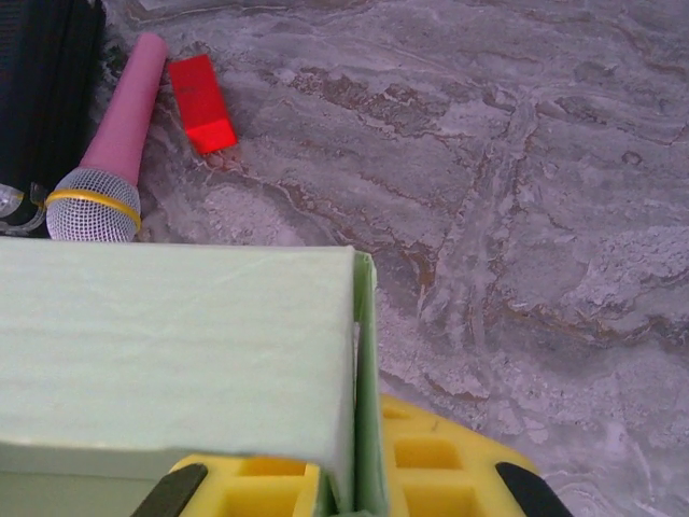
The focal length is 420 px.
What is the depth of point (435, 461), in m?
0.072
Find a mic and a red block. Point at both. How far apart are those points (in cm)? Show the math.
Mic: at (94, 205), depth ≈ 24.3 cm
Red block: at (207, 123), depth ≈ 28.0 cm
Difference across the image ≈ 8.0 cm
Depth difference = 28.0 − 24.3 = 3.7 cm
Distance = √(difference across the image² + depth difference²) = √(8.0² + 3.7²) = 8.8 cm
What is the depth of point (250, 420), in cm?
6.3
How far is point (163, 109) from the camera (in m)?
0.318
